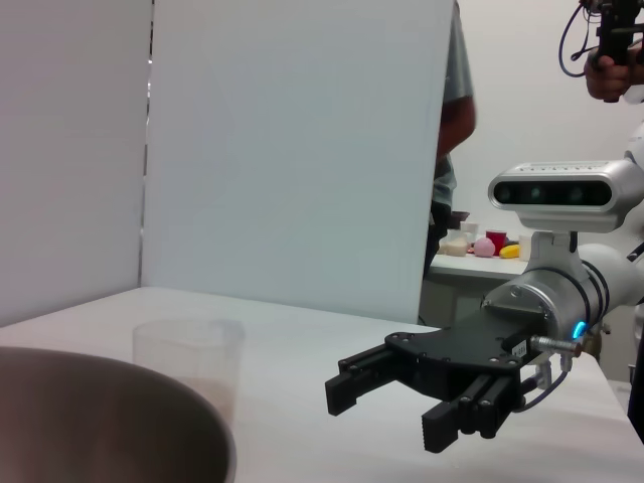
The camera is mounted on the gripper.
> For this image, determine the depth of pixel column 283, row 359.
That's 23.2 in.
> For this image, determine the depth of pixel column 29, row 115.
That's 24.7 in.
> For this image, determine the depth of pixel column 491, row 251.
That's 88.8 in.
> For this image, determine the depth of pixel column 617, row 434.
That's 18.6 in.
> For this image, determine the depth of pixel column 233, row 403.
That's 18.8 in.
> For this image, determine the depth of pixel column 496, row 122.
That's 96.4 in.
